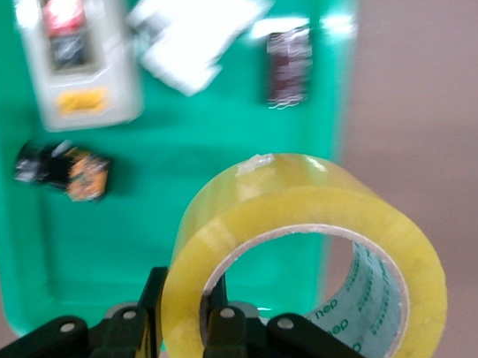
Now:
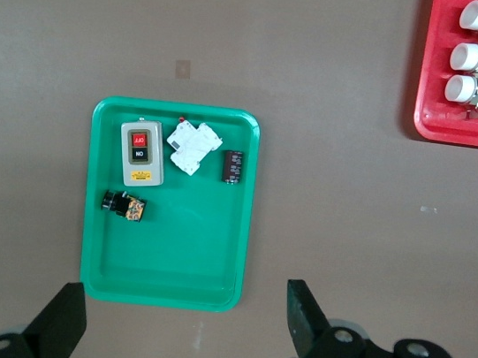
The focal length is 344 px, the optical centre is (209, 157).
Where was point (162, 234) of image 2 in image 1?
[152, 219]
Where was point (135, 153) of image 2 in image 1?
[59, 49]
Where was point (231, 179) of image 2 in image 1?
[286, 95]
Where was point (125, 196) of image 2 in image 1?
[62, 152]
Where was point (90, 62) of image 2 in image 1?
out of view
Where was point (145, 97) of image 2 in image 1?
out of view
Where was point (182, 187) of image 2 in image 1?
[183, 123]
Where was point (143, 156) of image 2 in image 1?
[79, 54]
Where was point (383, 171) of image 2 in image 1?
out of view
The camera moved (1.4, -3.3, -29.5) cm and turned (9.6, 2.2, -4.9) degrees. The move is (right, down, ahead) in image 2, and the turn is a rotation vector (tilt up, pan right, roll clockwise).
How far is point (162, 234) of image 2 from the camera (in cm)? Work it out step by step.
Match in image 1: (152, 219)
Lens distortion: small
Without the rotation = (152, 219) rotated by (-9.6, -2.2, 4.9) degrees = (128, 276)
Disparity in y = 276 - 234 = 42 px
Pixels from centre = 276 - 157 = 119 px
Depth = (focal length * move down - pixels from centre * move ahead) / disparity = (344 * (-3.3) - 119 * (-29.5)) / 42 = (-1135.2 - (-3510.5)) / 42 = 2375.3 / 42 = 56.6 cm
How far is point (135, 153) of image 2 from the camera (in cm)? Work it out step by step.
Match in image 1: (59, 49)
Lens distortion: small
Without the rotation = (59, 49) rotated by (-9.6, -2.2, 4.9) degrees = (57, 96)
Disparity in x = 57 - 135 = -78 px
Pixels from centre = 57 - 209 = -152 px
Depth = (focal length * move right - pixels from centre * move ahead) / disparity = (344 * 1.4 - (-152) * (-29.5)) / (-78) = (481.6 - 4484) / (-78) = -4002.4 / (-78) = 51.3 cm
